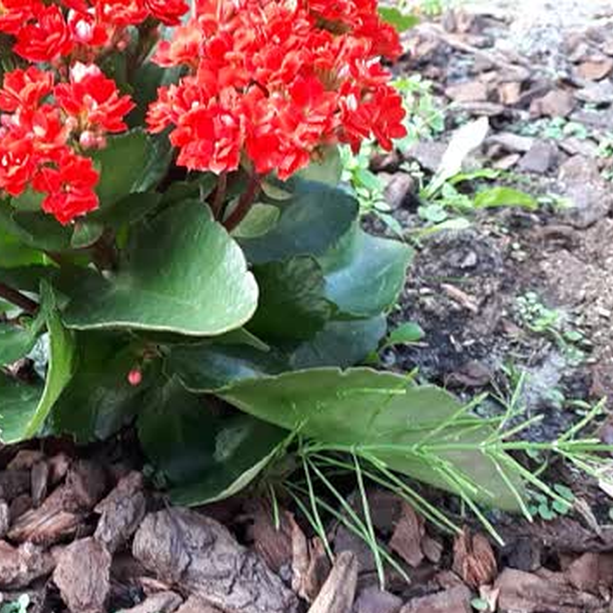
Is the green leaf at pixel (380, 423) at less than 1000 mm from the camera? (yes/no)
yes
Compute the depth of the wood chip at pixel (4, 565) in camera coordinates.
540 mm
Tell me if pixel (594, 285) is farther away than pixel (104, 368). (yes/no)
yes
